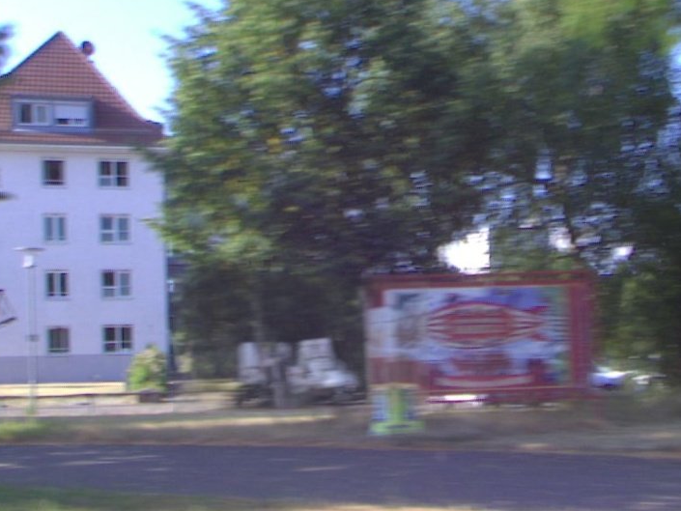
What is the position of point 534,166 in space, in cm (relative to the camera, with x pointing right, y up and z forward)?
(366, 159, 1784)

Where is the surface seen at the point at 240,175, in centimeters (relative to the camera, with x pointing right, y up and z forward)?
(-150, 116, 1484)

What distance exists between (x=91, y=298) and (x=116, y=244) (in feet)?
9.56

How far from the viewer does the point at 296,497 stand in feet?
30.4

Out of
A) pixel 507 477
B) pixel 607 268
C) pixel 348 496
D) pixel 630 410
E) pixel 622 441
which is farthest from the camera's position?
pixel 607 268

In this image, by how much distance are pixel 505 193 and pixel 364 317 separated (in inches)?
266

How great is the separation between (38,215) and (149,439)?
36.6 metres

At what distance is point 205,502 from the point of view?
906cm

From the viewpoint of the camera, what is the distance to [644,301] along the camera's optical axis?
68.0ft

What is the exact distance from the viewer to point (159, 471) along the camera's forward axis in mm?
11560

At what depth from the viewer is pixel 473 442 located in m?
12.6

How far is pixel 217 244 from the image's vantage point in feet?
56.1

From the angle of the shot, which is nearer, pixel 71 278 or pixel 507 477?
pixel 507 477

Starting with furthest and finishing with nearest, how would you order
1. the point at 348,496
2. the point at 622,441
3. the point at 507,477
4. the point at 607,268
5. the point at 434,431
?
the point at 607,268, the point at 434,431, the point at 622,441, the point at 507,477, the point at 348,496

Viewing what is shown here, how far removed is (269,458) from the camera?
40.8ft

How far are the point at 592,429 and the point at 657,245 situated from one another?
7.27 meters

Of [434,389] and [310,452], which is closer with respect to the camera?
[310,452]

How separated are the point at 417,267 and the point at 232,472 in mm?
6191

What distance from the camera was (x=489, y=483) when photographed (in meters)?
9.66

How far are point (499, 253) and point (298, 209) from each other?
627 cm

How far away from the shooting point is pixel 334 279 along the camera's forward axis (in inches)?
564

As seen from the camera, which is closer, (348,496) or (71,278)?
(348,496)

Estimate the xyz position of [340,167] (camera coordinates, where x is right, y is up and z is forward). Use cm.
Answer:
(3, 127, 1476)
